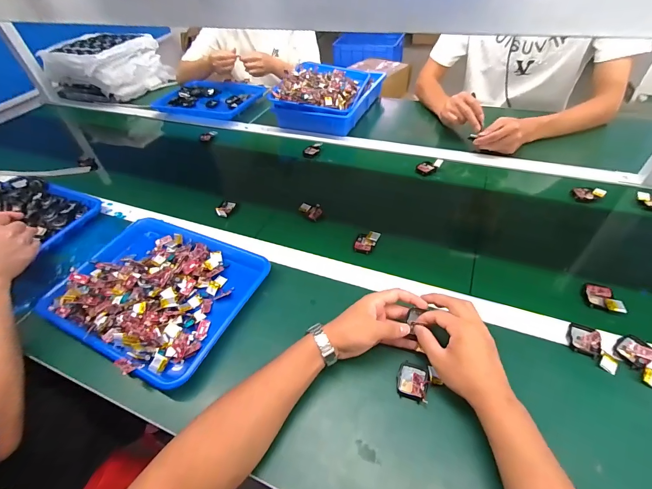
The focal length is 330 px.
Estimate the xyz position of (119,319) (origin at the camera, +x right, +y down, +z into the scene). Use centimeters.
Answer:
(-31.9, 11.6, 50.3)

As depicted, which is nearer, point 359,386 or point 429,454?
point 429,454

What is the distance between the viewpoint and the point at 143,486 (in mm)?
317

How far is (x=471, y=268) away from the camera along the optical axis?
572 mm

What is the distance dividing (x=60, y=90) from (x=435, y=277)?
1.471 metres

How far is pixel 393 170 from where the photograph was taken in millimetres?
794

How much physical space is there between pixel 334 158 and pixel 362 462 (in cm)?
66.0

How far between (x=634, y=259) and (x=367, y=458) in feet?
3.281

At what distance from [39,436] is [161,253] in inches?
14.80

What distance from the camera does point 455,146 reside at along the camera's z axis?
873 mm

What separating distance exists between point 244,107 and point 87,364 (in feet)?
2.631

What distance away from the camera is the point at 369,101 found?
968 millimetres

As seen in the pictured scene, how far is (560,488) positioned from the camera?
11.69 inches

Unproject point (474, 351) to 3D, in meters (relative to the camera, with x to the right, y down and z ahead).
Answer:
(0.169, 0.122, 0.370)

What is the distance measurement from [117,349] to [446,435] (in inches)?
18.72

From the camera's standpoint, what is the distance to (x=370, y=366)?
0.451m

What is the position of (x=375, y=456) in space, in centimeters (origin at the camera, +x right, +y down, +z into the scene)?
(5.8, 24.8, 37.9)

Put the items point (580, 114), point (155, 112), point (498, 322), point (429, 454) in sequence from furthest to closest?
point (155, 112) → point (580, 114) → point (498, 322) → point (429, 454)

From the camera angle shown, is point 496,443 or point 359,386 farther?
point 359,386

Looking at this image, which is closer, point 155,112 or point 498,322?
point 498,322

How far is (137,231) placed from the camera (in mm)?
646

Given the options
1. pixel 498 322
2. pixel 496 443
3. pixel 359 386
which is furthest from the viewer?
pixel 498 322

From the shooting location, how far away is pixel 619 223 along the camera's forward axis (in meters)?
0.769
